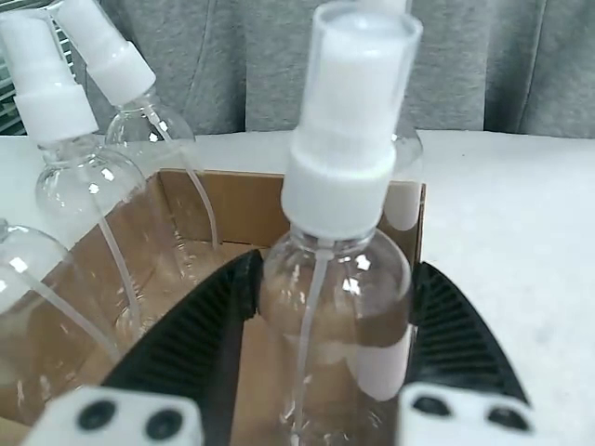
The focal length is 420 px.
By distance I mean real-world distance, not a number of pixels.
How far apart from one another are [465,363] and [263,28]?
1.078ft

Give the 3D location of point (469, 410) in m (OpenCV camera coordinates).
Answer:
(0.029, 0.033, 0.073)

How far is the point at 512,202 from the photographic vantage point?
297mm

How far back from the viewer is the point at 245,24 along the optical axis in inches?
13.73

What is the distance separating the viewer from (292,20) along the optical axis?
33.8 centimetres

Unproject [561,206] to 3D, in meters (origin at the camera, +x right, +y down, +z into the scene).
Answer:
(0.175, -0.011, 0.288)

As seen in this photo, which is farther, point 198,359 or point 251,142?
point 251,142

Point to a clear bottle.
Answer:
(339, 233)

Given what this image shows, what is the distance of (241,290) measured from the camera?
117 mm

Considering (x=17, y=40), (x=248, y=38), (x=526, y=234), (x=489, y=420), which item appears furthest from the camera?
(x=248, y=38)

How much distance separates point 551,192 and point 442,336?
0.843 ft

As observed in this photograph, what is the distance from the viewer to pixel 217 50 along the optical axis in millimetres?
377

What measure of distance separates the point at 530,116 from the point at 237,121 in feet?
0.887

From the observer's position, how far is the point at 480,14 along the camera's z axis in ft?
1.021

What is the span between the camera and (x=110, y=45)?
18.1cm

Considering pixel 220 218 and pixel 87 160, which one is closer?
pixel 87 160

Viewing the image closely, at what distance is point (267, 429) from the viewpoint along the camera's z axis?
0.614ft

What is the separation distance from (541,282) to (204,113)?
12.97 inches
